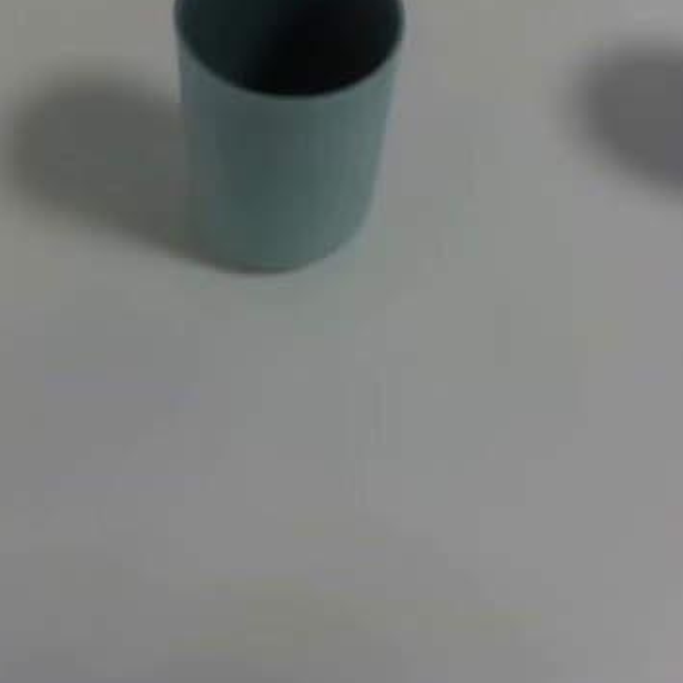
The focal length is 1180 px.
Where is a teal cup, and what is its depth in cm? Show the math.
Pixel: (290, 22)
Edge pixels: (181, 101), (389, 101)
Apparent size = 389 - 181 = 208 px
Real size ≈ 6.1 cm
Distance = focal length * real size / apparent size = 1180 * 6.1 / 208 = 34.6 cm
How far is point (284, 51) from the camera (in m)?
0.388
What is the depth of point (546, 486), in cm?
34.7
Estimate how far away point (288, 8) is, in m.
0.374
